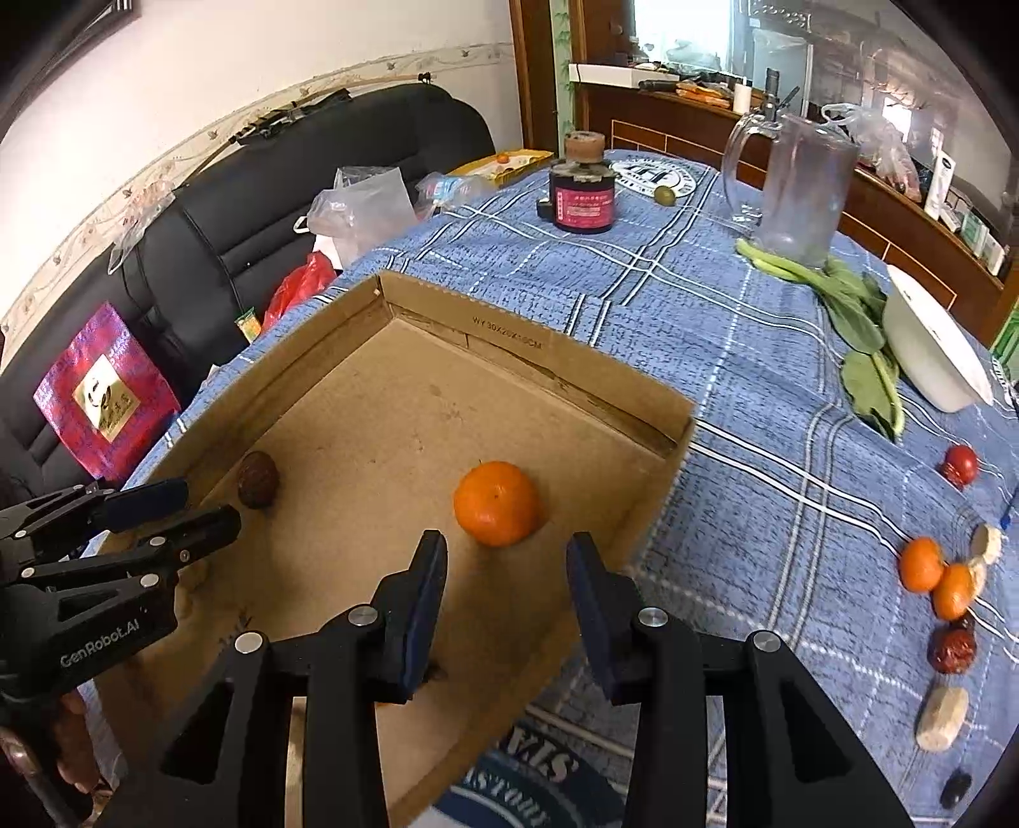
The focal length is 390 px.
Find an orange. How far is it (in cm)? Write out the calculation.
Position in the image: (497, 502)
Edges: (469, 470), (526, 537)
Size in pixels = sqrt((526 - 469)**2 + (537 - 470)**2) = 88 px
Physical size ~ 3.4 cm
Distance = focal length * physical size / size in pixels = 390 * 3.4 / 88 = 15.1 cm
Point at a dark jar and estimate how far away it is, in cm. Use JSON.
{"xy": [583, 190], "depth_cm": 26.9}
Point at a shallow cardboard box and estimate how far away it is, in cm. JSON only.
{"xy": [542, 356], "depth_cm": 18.5}
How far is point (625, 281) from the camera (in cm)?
25.5
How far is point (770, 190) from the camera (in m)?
0.229
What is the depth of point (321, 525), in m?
0.169
